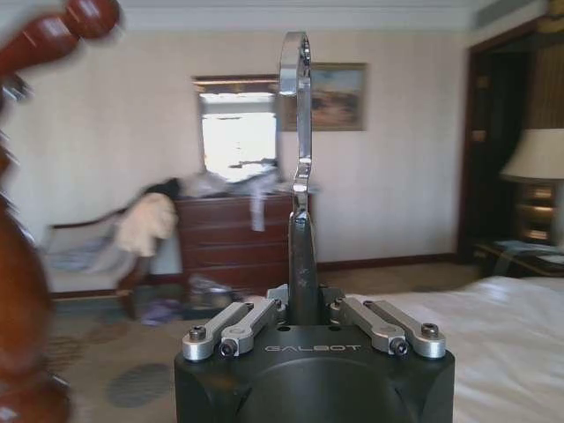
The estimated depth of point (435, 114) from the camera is 3.4 meters.
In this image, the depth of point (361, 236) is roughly 3.6 meters.
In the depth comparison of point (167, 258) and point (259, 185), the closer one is point (259, 185).
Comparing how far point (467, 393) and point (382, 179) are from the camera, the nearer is point (467, 393).
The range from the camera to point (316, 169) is 3.4 meters.
